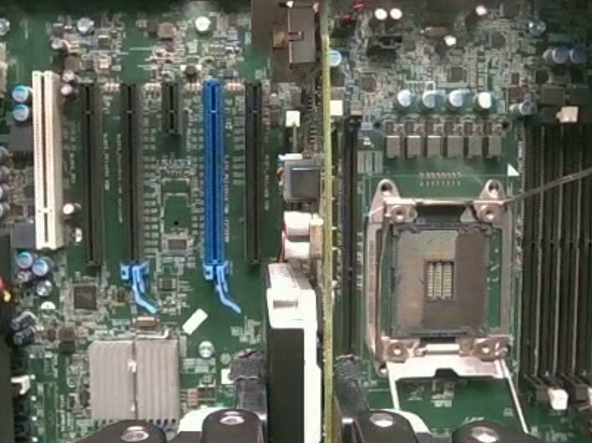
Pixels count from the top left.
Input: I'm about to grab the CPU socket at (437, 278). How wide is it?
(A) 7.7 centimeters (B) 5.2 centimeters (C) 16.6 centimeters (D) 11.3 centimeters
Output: A
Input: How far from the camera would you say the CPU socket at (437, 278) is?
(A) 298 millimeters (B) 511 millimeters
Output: A
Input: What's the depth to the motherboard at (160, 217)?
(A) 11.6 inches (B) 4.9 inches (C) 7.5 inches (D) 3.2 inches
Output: A
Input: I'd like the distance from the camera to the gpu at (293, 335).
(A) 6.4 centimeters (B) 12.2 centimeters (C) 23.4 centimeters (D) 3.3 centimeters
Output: B
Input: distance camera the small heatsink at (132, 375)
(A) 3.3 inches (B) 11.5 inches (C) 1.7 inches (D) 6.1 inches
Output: B
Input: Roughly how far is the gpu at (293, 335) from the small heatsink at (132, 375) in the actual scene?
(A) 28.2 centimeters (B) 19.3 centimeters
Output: B
